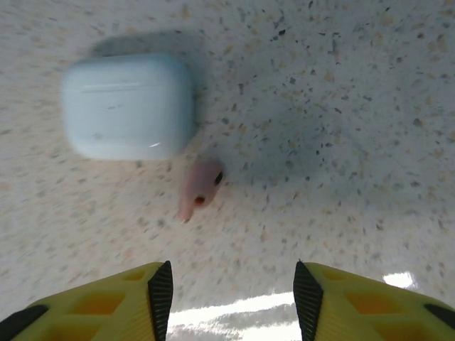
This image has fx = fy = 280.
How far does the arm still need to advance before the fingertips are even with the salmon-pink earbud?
Roughly 4 cm.
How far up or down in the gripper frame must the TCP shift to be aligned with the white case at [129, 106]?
Up 5 cm.
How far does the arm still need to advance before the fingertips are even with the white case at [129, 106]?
Roughly 4 cm.
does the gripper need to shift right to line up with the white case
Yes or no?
No.
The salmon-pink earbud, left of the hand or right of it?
Left.
